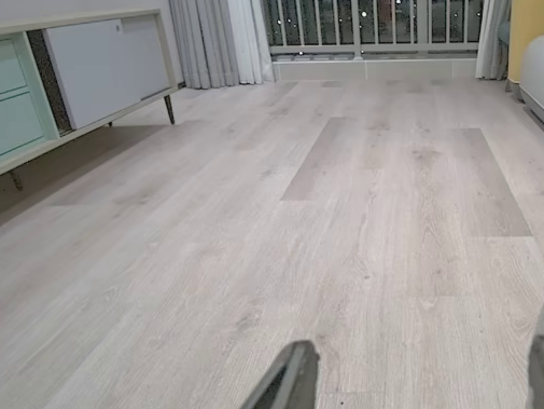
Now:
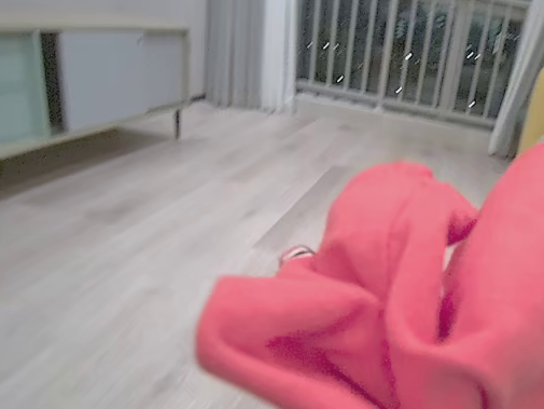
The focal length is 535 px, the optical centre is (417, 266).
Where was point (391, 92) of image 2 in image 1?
[366, 39]
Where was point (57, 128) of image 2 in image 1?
[65, 127]
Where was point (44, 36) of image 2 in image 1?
[32, 36]
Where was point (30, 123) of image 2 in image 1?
[40, 125]
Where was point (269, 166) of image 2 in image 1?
[271, 129]
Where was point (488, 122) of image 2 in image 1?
[470, 47]
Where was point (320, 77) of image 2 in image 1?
[292, 39]
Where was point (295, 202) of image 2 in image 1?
[307, 154]
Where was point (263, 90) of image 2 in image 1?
[239, 63]
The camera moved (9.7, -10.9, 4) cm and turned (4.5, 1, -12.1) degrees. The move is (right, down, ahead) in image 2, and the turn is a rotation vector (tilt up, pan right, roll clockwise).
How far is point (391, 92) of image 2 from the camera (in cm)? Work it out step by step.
In image 1: (366, 39)
Lens distortion: small
Without the rotation = (366, 39) rotated by (-4.5, -1, 12.1) degrees = (401, 80)
Parallax in y = 80 - 92 = -12 px
Pixels from centre = 80 - 266 = -186 px
Depth = (focal length × move down - pixels from centre × move ahead) / parallax = (535 × (-10.9) - (-186) × 4) / (-12) = (-5831.5 - (-744)) / (-12) = -5087.5 / (-12) = 424.0 cm
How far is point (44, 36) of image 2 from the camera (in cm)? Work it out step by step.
In image 1: (32, 36)
Lens distortion: too large to triangulate
Depth by eye ≈ 163.7 cm
